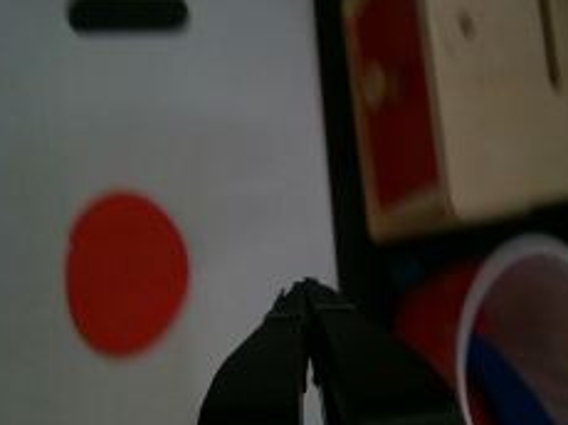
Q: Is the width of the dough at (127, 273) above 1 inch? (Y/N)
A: Y.
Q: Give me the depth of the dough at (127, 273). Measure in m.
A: 0.260
